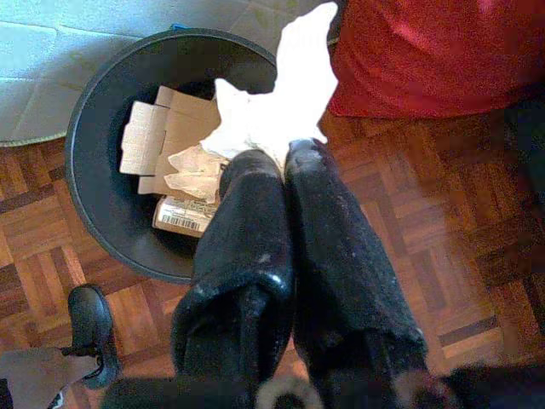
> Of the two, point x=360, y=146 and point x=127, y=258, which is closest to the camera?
point x=127, y=258
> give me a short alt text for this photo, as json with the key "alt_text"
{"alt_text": "a black gripper holding a crumpled white tissue over a round black bin with cardboard in it"}
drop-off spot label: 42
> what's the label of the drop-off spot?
42
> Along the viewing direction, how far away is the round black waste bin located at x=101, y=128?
42.6 cm
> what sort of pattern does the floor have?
parquet, small wooden strips in blocks
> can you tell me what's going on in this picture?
a dark two-fingered gripper is holding a crumpled white piece of paper or tissue above a bin on a wooden floor, with a red object nearby and someone's foot at the lower left.
